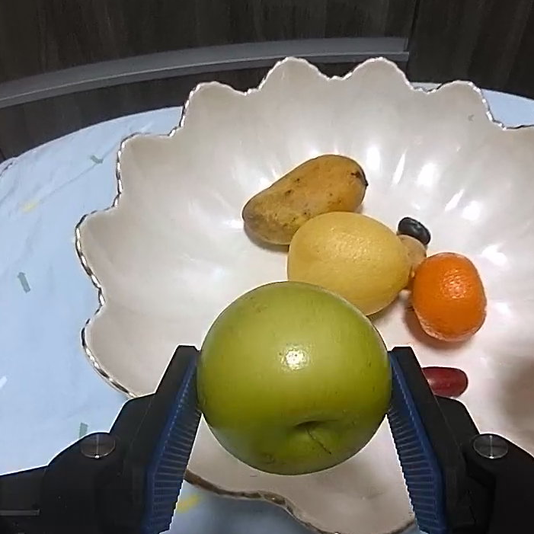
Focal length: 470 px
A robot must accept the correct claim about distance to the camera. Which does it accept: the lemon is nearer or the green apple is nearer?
The green apple is nearer.
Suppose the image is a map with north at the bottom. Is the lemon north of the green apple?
No.
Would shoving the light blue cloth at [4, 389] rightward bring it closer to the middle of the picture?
Yes.
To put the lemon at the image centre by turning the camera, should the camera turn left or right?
Right.
